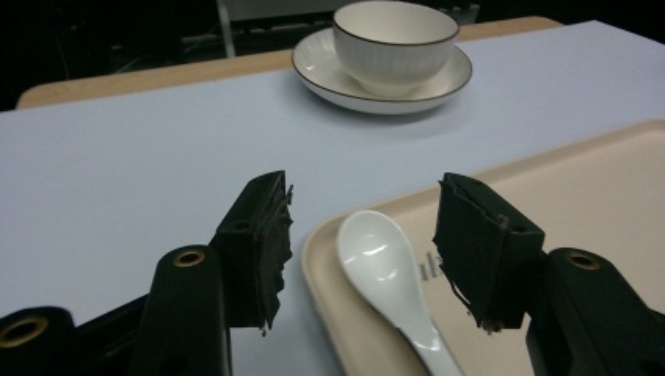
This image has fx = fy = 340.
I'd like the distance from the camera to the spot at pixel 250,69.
The z-distance from the camera to the spot at pixel 250,69 is 43.0 cm.

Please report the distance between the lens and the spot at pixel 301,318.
The z-distance from the camera to the spot at pixel 301,318 is 18.3 cm.

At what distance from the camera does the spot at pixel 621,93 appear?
From the lens, the spot at pixel 621,93 is about 37.6 cm away.

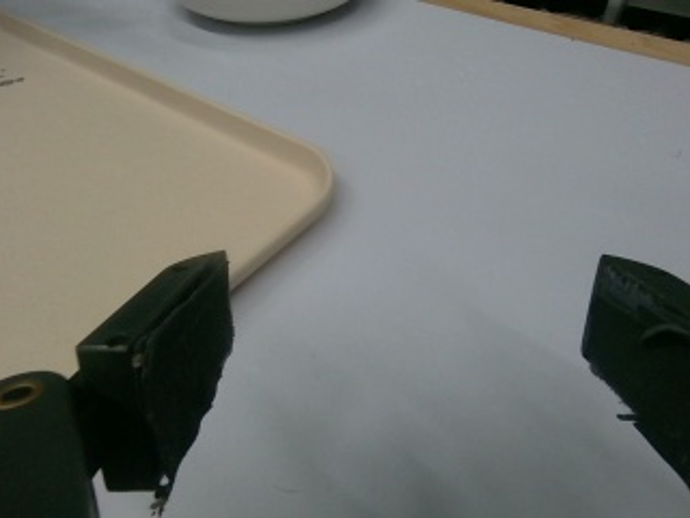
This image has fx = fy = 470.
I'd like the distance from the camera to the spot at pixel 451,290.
The z-distance from the camera to the spot at pixel 451,290 is 18.2 cm.

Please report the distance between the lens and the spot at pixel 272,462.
The z-distance from the camera to the spot at pixel 272,462 is 14.1 cm.

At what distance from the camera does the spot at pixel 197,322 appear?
From the lens, the spot at pixel 197,322 is about 7.8 cm away.

